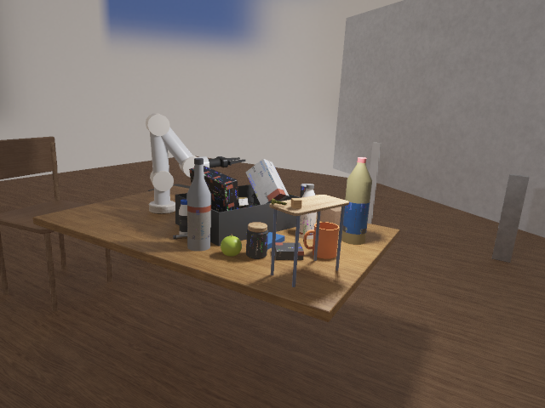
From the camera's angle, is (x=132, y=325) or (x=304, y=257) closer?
(x=304, y=257)

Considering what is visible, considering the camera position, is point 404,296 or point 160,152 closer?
point 160,152

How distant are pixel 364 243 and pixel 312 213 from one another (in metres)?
0.218

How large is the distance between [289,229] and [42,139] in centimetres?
163.4

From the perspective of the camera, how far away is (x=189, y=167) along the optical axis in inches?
63.46

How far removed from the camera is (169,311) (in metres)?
2.066

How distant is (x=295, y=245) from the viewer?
1.023m

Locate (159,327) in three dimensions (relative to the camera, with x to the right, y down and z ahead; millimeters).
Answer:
(-561, 616, 1917)

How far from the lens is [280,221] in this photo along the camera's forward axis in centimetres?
149.8

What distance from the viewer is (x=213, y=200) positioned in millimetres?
1398

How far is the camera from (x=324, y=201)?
3.685 feet

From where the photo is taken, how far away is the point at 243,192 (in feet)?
5.657

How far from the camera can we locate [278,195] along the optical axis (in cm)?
148.7

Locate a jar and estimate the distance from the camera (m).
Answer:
(256, 240), 1.206 m

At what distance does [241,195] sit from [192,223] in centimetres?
49.9

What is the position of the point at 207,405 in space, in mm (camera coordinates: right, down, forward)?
(-245, 757, 1449)

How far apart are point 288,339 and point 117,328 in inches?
32.97

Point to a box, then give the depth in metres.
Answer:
[266,182], 1.511 metres

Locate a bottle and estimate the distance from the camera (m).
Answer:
(183, 218), 1.384 m

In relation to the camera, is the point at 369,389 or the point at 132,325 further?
the point at 132,325
